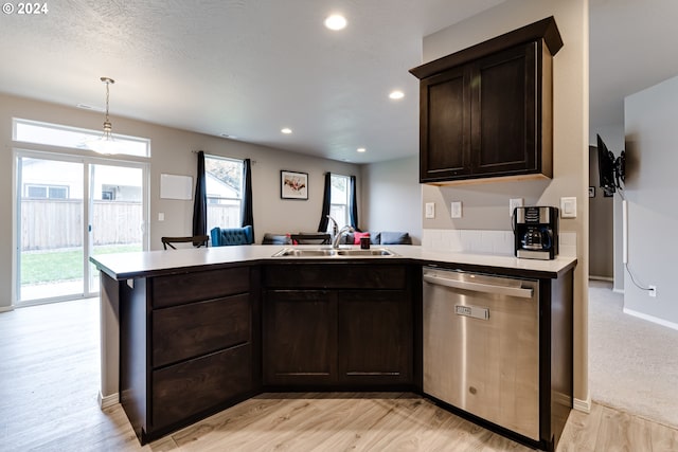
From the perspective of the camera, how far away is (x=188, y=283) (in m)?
1.73

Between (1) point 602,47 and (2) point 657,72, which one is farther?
(2) point 657,72

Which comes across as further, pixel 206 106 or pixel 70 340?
pixel 206 106

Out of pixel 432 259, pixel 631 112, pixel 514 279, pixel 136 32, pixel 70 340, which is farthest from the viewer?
pixel 631 112

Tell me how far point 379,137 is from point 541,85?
409cm

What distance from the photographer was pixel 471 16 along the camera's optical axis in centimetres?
231

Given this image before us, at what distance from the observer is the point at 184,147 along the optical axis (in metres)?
5.46

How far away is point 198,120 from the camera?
4.84 meters

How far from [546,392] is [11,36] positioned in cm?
439

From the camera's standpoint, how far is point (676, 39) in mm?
2697

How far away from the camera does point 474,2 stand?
2.18 m

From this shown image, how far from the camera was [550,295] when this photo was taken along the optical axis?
5.02ft

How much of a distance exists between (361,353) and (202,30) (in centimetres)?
263

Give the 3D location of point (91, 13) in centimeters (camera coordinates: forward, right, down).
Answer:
(232, -174, -150)

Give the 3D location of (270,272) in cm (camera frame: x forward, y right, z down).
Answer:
(208, -43, 29)

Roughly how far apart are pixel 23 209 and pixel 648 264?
754 cm

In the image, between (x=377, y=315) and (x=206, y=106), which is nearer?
(x=377, y=315)

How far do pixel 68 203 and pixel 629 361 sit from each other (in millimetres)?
6447

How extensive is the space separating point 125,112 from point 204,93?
5.08 feet

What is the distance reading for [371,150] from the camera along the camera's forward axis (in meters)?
6.97

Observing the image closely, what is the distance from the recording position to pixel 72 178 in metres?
4.55

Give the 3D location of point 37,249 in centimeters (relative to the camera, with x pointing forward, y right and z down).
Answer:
(429, -393, 30)

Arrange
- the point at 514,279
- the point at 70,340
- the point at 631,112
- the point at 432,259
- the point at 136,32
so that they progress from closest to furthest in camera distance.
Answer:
the point at 514,279
the point at 432,259
the point at 136,32
the point at 70,340
the point at 631,112
